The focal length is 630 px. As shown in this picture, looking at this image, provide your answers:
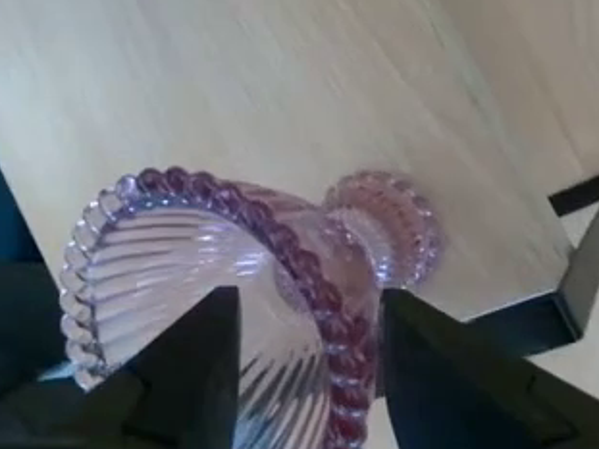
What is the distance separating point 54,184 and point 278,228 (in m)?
0.176

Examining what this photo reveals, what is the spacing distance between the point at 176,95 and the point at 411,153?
8.5 cm

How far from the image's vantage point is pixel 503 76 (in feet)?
0.982

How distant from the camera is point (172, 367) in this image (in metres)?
0.074

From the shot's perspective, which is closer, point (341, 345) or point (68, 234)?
point (341, 345)

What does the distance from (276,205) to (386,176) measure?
0.234 feet

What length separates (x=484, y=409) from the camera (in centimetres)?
7.0

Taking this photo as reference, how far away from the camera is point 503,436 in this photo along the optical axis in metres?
0.066

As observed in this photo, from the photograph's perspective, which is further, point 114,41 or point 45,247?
point 45,247

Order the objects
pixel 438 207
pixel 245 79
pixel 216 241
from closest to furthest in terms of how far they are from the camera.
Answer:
pixel 216 241 < pixel 438 207 < pixel 245 79

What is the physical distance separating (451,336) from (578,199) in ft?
0.781

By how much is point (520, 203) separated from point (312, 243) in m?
0.078

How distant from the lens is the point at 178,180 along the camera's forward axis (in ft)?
0.380

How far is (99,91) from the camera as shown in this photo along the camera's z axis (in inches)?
9.01

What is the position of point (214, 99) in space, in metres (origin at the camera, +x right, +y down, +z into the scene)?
(-0.028, -0.041, 0.204)

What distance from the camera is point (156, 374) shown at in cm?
7.2

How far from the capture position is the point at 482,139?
0.166 metres

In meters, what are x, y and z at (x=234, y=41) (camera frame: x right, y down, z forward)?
(-0.021, -0.058, 0.195)

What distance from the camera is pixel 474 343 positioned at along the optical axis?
0.084 m

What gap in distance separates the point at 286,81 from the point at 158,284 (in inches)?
3.32

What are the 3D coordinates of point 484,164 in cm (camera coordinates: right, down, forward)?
(4.8, -1.6, 16.7)

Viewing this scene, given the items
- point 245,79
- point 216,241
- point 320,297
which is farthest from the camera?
point 245,79

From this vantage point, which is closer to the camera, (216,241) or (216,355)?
(216,355)
